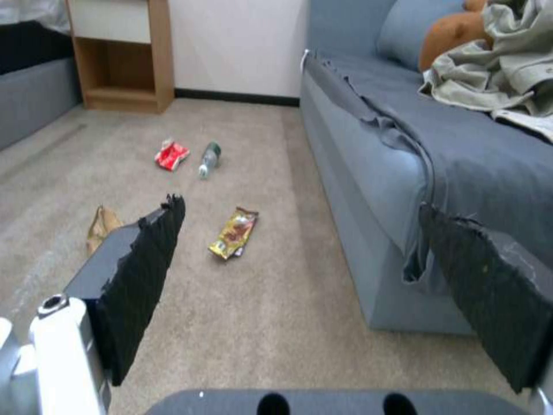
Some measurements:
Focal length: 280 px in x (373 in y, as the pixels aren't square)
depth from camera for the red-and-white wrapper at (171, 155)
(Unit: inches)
43.8 in

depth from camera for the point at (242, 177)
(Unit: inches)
42.5 in

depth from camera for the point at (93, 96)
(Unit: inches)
59.3 in

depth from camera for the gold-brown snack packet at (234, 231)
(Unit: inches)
31.5 in

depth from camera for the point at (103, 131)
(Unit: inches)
51.7 in

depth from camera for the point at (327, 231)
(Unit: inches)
33.8 in

